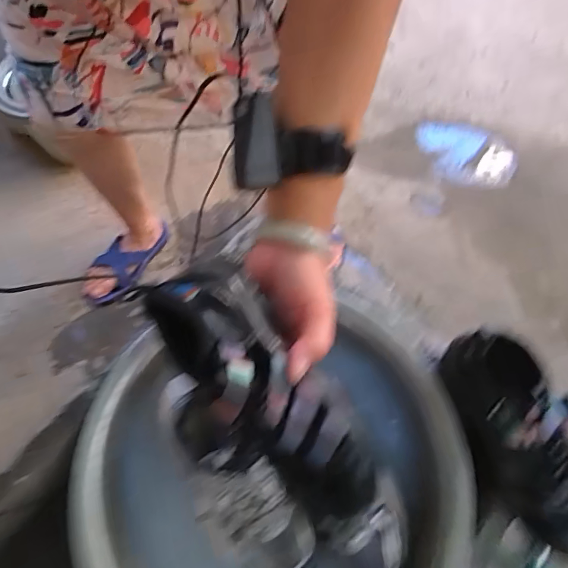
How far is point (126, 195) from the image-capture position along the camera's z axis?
31.74 inches

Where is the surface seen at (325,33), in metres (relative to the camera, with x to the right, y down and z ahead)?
(0.029, -0.180, 0.286)

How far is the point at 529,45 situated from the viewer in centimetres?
148.0

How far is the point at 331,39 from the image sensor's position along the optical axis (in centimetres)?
28.6

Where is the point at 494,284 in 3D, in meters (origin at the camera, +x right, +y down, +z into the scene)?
(0.535, -0.001, 1.082)

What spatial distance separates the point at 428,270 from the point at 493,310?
0.182 metres

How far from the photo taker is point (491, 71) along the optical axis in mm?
1442

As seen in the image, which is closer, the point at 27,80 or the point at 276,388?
the point at 276,388

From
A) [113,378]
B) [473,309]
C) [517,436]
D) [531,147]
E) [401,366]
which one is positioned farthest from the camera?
[531,147]

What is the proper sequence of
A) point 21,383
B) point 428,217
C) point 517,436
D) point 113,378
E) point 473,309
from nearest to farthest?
point 517,436
point 113,378
point 21,383
point 473,309
point 428,217

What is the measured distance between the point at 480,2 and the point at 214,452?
1.993 meters

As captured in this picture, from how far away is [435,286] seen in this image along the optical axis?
3.564ft

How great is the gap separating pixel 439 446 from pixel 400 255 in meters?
0.753

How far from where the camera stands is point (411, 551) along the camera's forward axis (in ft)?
1.465

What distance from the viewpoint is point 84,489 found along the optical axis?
0.425 metres

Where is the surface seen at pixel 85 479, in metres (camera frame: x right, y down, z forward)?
(-0.205, 0.200, 0.427)

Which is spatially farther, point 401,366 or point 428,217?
point 428,217

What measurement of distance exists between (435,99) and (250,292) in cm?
132.6

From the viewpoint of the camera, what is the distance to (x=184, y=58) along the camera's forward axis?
0.566 m

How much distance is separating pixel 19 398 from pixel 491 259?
120.2cm

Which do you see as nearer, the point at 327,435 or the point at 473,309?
the point at 327,435

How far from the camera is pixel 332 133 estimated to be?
0.310 m

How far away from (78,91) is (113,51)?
0.070 m
